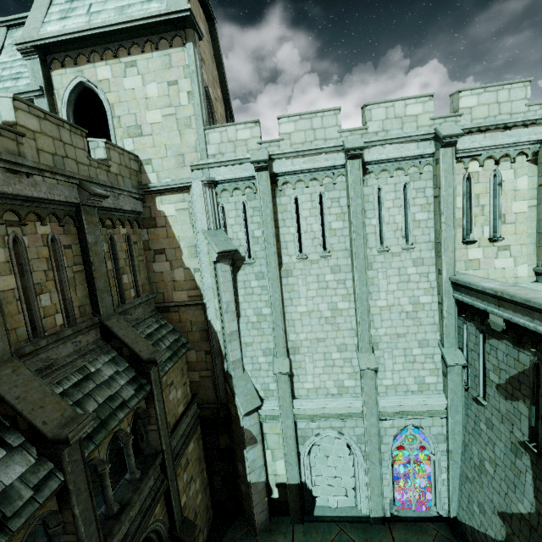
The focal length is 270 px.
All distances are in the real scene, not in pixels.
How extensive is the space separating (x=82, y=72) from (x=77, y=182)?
650 centimetres

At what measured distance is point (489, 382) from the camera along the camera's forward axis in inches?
352

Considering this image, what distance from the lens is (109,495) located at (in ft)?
22.5

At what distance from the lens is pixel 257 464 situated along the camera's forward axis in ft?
37.6

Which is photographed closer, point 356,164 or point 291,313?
point 356,164

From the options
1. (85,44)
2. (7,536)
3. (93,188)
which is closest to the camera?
(7,536)

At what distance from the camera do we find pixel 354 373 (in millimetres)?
11203

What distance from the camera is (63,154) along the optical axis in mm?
7340

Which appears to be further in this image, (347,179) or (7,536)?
(347,179)

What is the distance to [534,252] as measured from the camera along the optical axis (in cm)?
1026

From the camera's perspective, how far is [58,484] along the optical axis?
5234 mm

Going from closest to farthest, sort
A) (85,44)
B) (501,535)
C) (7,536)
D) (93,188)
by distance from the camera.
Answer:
(7,536), (93,188), (501,535), (85,44)

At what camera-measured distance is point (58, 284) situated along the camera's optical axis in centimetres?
711

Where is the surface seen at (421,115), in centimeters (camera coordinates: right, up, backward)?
(543, 561, -979)

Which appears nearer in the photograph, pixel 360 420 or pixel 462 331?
pixel 462 331

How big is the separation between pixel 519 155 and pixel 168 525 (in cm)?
1786

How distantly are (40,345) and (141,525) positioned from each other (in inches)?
222

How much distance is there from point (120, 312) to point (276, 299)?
5611 millimetres

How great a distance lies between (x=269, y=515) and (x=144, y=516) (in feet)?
22.3

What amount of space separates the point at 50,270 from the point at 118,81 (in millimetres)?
8308

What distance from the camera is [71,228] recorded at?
773 centimetres

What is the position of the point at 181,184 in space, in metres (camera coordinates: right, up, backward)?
(-3.52, 3.42, -10.66)

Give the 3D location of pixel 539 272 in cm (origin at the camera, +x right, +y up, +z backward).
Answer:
(994, -5, -1005)
